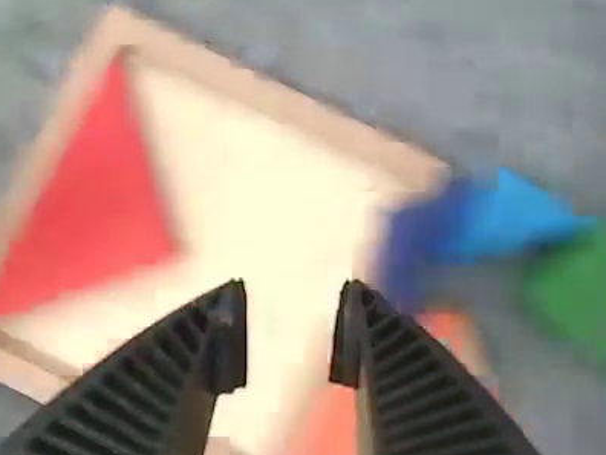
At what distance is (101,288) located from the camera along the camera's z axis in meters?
0.223

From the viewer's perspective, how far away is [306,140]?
22.1 centimetres

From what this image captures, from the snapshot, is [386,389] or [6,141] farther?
[6,141]

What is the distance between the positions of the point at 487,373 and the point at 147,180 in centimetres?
12.4

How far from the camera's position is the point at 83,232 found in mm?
217

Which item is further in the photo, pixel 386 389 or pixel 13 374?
pixel 13 374

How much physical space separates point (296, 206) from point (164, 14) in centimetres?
7.8

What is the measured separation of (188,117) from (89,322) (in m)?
0.073

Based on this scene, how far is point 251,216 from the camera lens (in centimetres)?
22.2

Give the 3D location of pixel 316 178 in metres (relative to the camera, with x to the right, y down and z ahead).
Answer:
(0.004, -0.016, 0.222)

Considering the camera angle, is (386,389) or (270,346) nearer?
(386,389)

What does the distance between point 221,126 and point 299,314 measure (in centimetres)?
6.5

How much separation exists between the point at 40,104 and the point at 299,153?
0.087 m

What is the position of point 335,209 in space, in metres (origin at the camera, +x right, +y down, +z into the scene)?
(0.010, -0.006, 0.221)

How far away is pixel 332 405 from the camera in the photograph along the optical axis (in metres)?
0.218

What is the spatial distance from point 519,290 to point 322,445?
0.079 meters

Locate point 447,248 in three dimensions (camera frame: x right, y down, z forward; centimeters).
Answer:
(4.5, 0.7, 22.0)

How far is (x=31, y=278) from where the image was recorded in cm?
21.7

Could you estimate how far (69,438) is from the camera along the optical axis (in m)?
0.089

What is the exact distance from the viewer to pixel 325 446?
218mm

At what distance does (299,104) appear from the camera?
221 millimetres
